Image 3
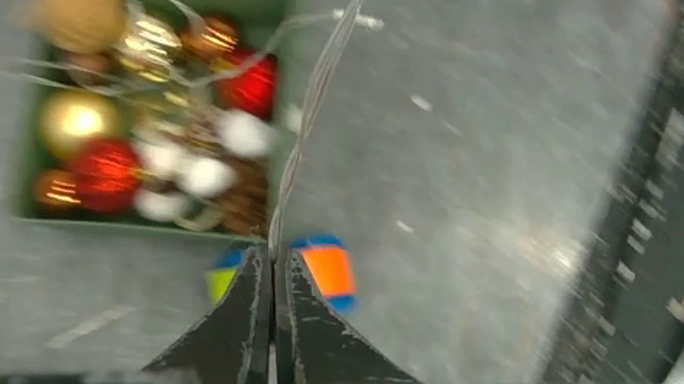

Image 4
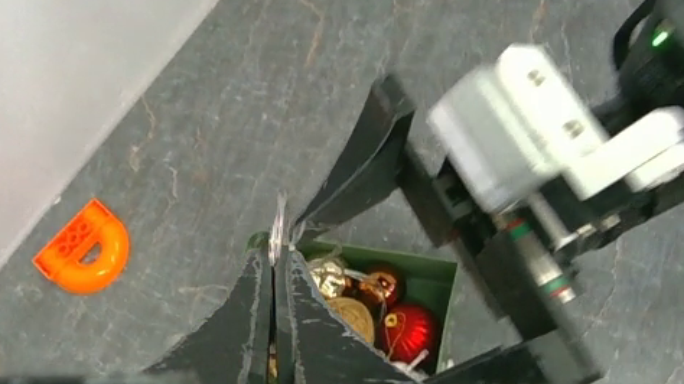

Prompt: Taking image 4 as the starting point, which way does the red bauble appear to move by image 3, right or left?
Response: Left.

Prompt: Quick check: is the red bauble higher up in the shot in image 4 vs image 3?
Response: No.

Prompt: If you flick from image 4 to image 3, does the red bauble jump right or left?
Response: Left.

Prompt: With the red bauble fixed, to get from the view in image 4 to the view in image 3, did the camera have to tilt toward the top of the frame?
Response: No.

